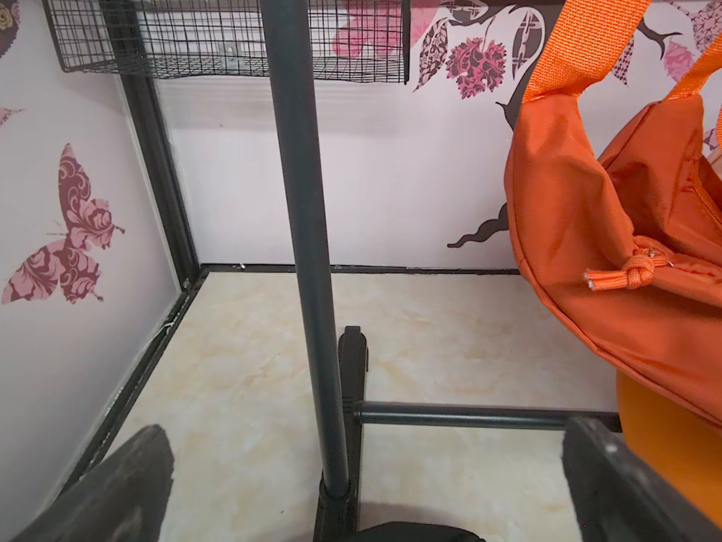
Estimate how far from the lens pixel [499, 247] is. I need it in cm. 71.1
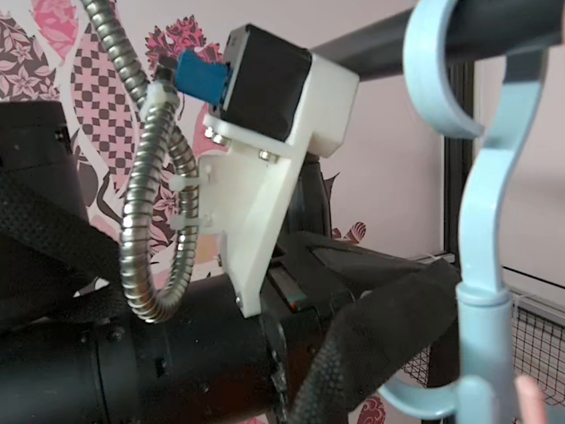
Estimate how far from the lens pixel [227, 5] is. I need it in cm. 53.6
